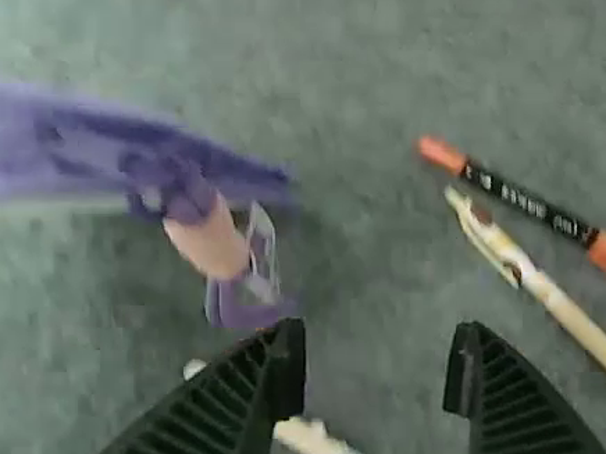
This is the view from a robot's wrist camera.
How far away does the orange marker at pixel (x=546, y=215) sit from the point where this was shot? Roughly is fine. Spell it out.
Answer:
thirty centimetres
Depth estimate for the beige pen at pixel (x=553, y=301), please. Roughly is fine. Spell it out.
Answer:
twenty-nine centimetres
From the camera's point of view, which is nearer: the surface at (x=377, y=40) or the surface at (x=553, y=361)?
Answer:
the surface at (x=553, y=361)
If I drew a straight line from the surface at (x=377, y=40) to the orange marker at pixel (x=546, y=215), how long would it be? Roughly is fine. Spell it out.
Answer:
fourteen centimetres
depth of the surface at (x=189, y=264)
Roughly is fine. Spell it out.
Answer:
thirty-one centimetres
